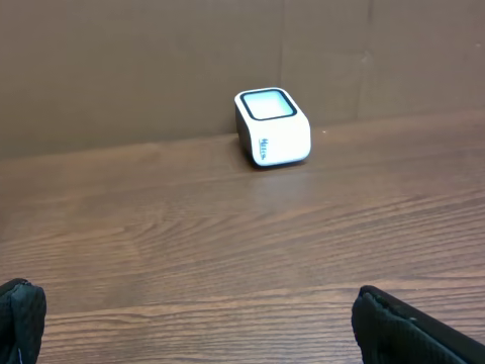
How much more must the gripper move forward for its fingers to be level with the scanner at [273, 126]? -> The scanner at [273, 126]: 0.38 m.
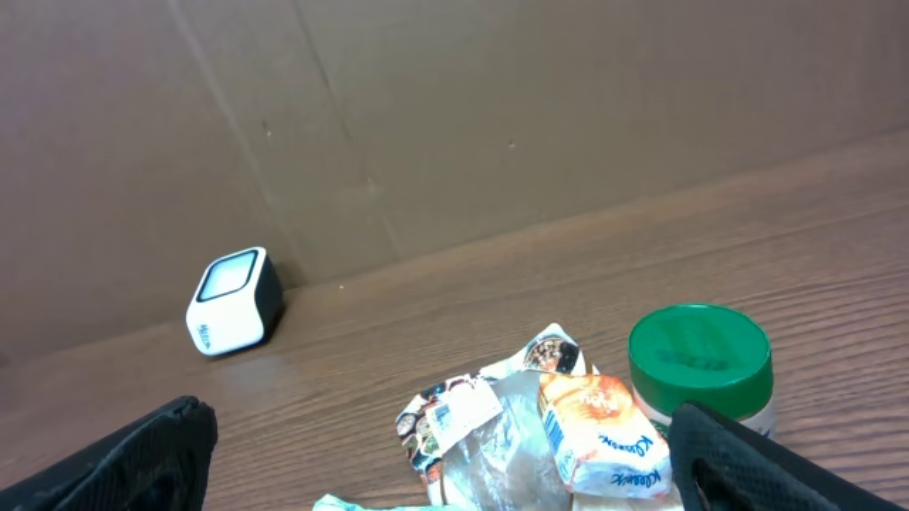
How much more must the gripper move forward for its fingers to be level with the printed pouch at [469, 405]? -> The printed pouch at [469, 405]: 0.17 m.
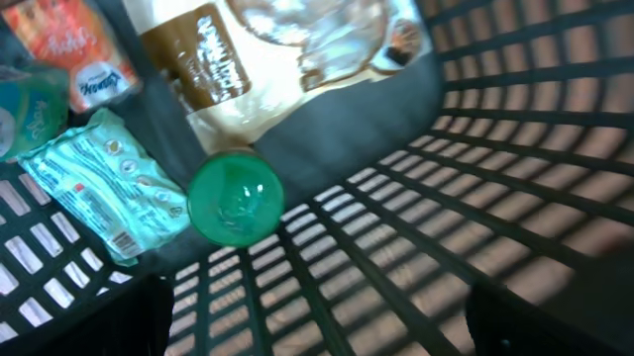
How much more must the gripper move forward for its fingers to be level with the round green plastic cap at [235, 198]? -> The round green plastic cap at [235, 198]: 0.12 m.
